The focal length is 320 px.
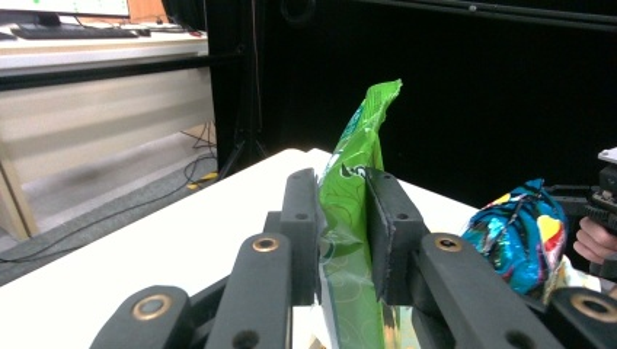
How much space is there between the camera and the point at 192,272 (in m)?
0.392

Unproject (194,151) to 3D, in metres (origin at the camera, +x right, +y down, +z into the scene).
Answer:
(-0.771, -0.152, 2.120)

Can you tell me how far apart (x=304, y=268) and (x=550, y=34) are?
4.272ft

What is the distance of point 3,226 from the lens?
1.302 meters

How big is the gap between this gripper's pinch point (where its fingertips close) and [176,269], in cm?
34.9

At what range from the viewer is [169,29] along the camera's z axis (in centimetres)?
171.9

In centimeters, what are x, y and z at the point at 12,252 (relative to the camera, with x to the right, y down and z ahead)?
(-119.0, 31.2, 125.9)

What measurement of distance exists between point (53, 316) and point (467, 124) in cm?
131.7

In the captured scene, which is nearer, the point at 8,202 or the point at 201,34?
the point at 8,202

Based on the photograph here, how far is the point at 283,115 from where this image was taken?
1.708 meters

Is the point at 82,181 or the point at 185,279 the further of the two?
the point at 82,181

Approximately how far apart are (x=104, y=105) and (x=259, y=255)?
1.642 meters

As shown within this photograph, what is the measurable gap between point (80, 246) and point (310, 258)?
159.9cm

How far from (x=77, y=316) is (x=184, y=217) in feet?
0.615

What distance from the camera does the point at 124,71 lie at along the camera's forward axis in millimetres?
1017

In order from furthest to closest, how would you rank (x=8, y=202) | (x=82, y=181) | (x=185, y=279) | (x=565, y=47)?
(x=82, y=181) > (x=8, y=202) > (x=565, y=47) > (x=185, y=279)

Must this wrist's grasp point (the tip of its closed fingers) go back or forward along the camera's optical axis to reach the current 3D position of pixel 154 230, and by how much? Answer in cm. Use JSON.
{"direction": "forward", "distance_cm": 34.5}

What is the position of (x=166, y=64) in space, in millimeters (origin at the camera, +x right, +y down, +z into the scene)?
(-525, -405, 1158)

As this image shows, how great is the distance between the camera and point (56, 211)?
4.791 feet

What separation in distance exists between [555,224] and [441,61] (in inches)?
43.79

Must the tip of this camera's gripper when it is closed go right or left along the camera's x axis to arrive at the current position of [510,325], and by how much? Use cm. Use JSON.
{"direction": "right", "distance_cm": 2.1}

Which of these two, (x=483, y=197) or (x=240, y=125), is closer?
(x=483, y=197)

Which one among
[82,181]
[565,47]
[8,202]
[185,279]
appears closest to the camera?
[185,279]

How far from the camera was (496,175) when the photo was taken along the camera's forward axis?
4.083 ft

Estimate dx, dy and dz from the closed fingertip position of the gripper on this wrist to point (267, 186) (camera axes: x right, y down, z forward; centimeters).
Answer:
(-8.8, 1.6, 47.6)

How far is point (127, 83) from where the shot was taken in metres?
1.448

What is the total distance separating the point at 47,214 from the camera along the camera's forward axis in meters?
1.434
